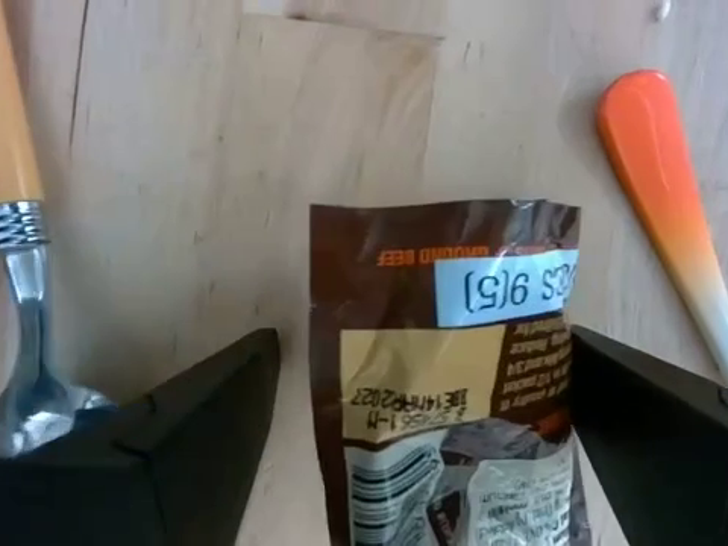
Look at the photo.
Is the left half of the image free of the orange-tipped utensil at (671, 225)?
yes
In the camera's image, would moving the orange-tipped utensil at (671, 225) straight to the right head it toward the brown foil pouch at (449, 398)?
no
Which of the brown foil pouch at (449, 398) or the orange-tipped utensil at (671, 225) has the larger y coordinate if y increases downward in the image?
the brown foil pouch
